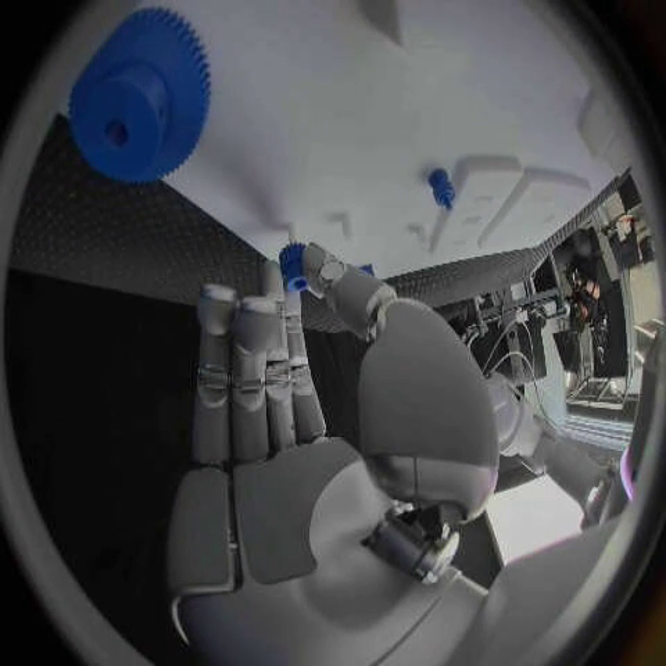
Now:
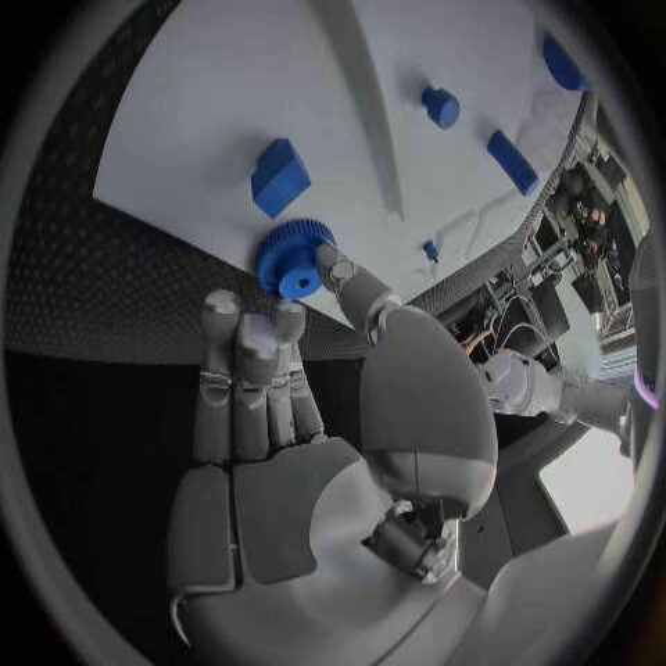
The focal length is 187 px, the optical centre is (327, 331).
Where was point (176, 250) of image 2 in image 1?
moved
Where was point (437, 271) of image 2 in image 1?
[439, 244]
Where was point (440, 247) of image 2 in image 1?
[457, 193]
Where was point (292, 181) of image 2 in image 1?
moved
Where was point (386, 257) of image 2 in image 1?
[359, 160]
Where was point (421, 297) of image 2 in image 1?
[406, 278]
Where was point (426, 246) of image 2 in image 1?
[436, 176]
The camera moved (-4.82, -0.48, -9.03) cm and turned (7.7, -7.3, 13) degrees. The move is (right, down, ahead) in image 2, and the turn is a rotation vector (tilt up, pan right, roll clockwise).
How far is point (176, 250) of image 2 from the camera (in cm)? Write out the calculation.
In image 1: it moved, so can't triangulate
Depth ≈ 9.0 cm
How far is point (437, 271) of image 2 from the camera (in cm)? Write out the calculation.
In image 1: (439, 244)
Lens distortion: too large to triangulate
Depth ≈ 25.9 cm
